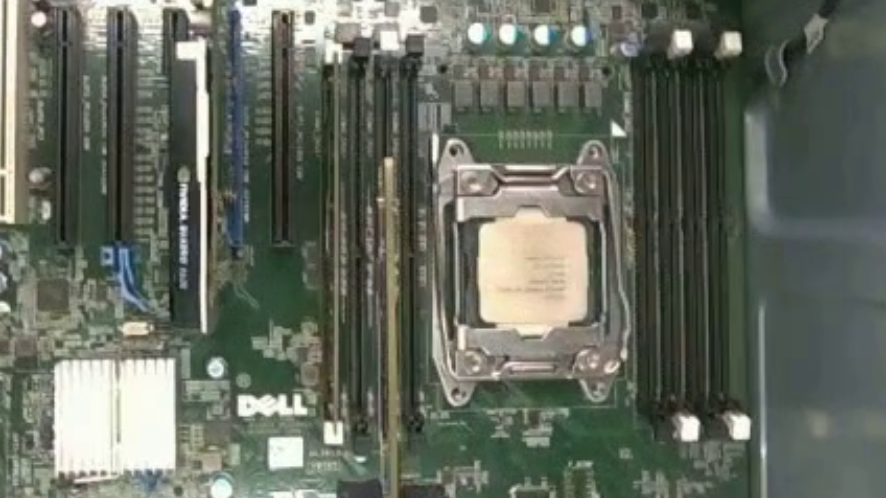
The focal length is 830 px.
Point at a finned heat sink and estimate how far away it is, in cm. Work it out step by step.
Location: (115, 417)
Opposite edges: (53, 417), (176, 417)
Span in pixels = 176 − 53 = 123 px
Real span ≈ 4.4 cm
Depth = focal length × real span ÷ span in pixels = 830 × 4.4 ÷ 123 = 29.7 cm
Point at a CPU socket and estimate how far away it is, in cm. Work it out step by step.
Location: (521, 273)
Opposite edges: (531, 166), (531, 379)
Span in pixels = 379 − 166 = 213 px
Real span ≈ 8.3 cm
Depth = focal length × real span ÷ span in pixels = 830 × 8.3 ÷ 213 = 32.3 cm
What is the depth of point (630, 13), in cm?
33.4
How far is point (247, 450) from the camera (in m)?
0.316
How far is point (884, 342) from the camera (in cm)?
26.0
